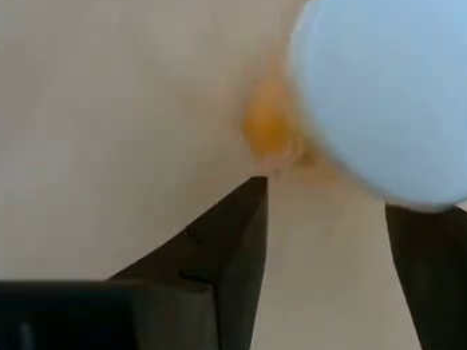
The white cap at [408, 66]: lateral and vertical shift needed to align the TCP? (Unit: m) 0.009 to the right, then 0.041 up
